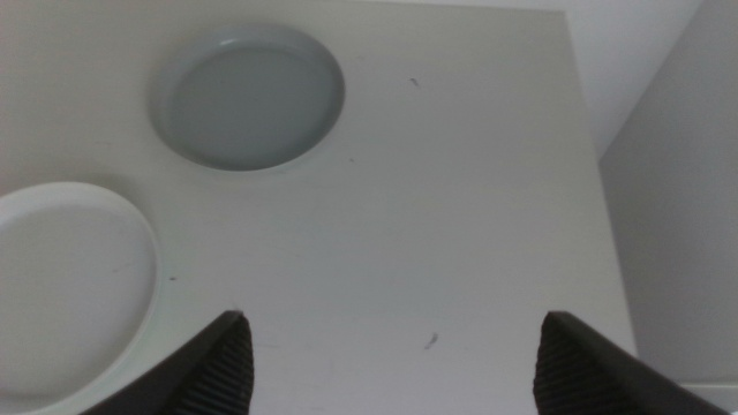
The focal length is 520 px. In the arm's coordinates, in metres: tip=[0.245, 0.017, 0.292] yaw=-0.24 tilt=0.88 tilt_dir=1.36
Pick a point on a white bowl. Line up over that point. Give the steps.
White bowl: at (69, 287)
Going straight down, the gripper lands: below the image
Offset right in the image: about -0.255 m
Offset up in the image: about 0.121 m
Image right, in the arm's axes = (cos(yaw), sin(yaw)) = (cos(-0.24), sin(-0.24)) = (0.971, -0.238)
Image up, in the arm's axes = (-sin(yaw), cos(yaw)) = (0.238, 0.971)
Move = offset right * image right + offset up * image up = -0.255 * (0.971, -0.238) + 0.121 * (0.238, 0.971) = (-0.219, 0.178) m
Goal = tip + move = (0.245, 0.017) + (-0.219, 0.178) = (0.026, 0.195) m
Distance to move = sqrt((-0.219)^2 + 0.178^2) = 0.282 m
Lined up before the move (within 0.02 m)? 0.282 >= 0.02, so no
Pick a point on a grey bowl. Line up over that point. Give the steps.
Grey bowl: at (250, 98)
Going straight down, the gripper lands: below the image
Offset right in the image: about -0.139 m
Offset up in the image: about 0.327 m
Image right, in the arm's axes = (cos(yaw), sin(yaw)) = (cos(-0.24), sin(-0.24)) = (0.971, -0.238)
Image up, in the arm's axes = (-sin(yaw), cos(yaw)) = (0.238, 0.971)
Move = offset right * image right + offset up * image up = -0.139 * (0.971, -0.238) + 0.327 * (0.238, 0.971) = (-0.057, 0.351) m
Goal = tip + move = (0.245, 0.017) + (-0.057, 0.351) = (0.188, 0.368) m
Distance to move = sqrt((-0.057)^2 + 0.351^2) = 0.356 m
Lined up before the move (within 0.02 m)? 0.356 >= 0.02, so no
